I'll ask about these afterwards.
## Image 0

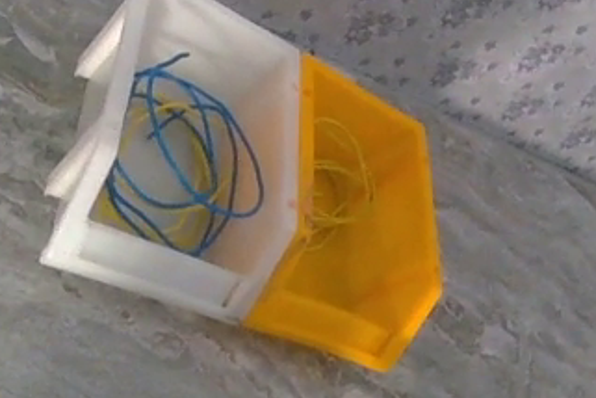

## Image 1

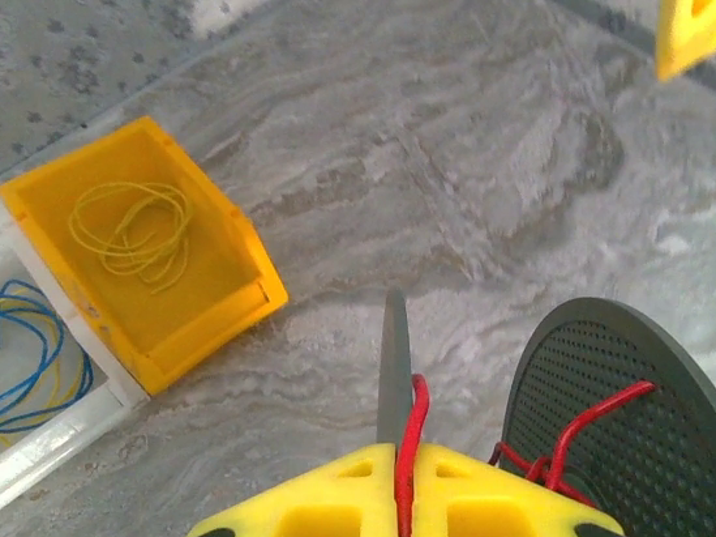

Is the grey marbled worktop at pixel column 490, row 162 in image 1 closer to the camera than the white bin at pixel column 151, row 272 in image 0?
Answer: no
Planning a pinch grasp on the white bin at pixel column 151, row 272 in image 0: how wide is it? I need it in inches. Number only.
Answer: 5.3
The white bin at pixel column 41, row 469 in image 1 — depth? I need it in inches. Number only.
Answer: 12.7
